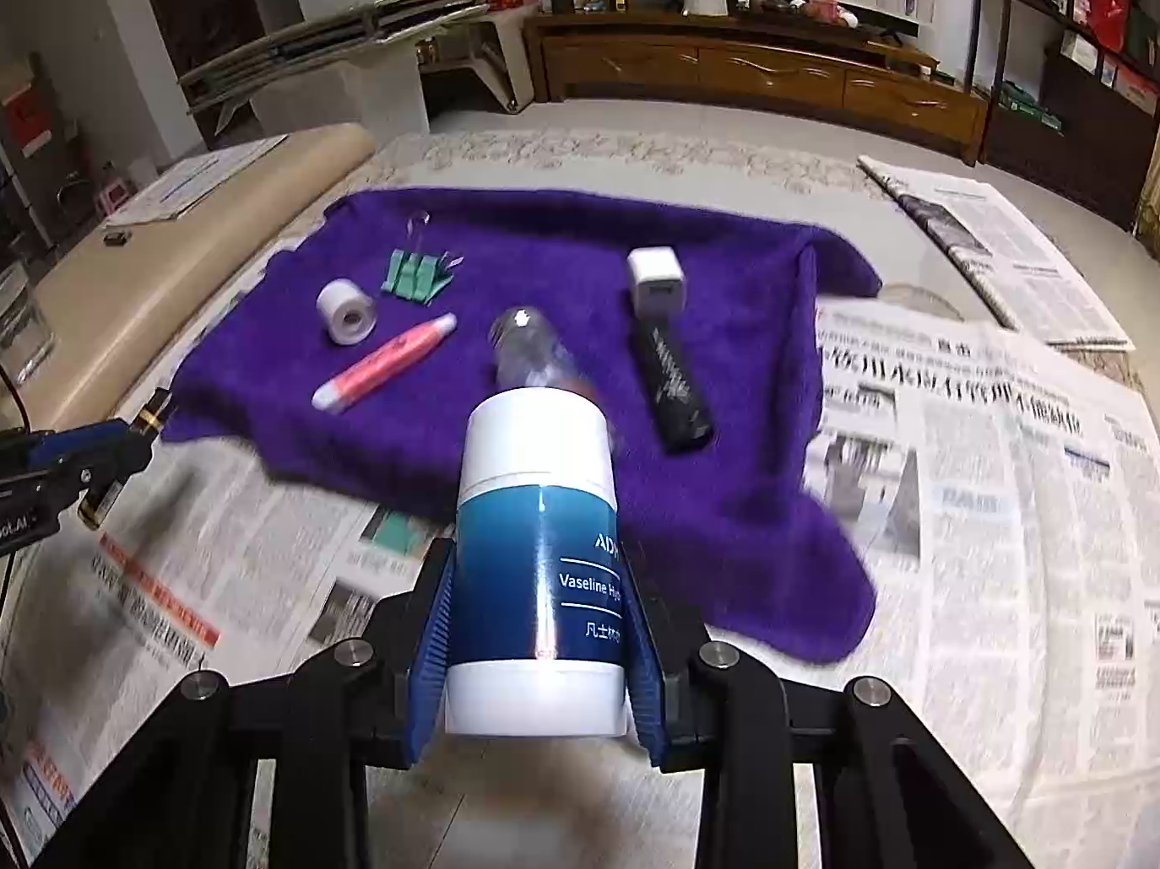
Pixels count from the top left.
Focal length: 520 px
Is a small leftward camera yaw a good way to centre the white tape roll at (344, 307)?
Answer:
yes
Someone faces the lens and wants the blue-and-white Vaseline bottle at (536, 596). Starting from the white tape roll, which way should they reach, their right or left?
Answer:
left
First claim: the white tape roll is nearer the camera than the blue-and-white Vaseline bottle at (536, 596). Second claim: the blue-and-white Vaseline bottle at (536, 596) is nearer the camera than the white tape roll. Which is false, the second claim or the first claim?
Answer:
the first claim
